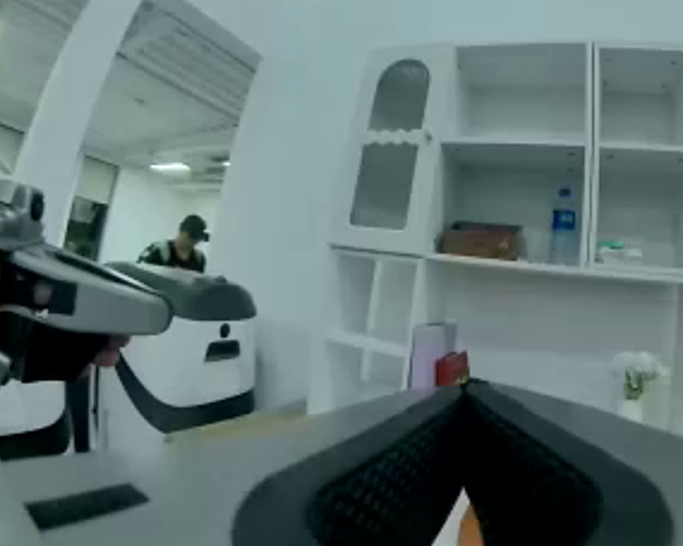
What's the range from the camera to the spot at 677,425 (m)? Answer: About 0.640 m from the camera.
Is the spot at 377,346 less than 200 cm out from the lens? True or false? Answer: True.
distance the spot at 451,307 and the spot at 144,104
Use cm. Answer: It comes to 381.7 cm.
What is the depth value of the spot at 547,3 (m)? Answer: Close to 0.966 m.
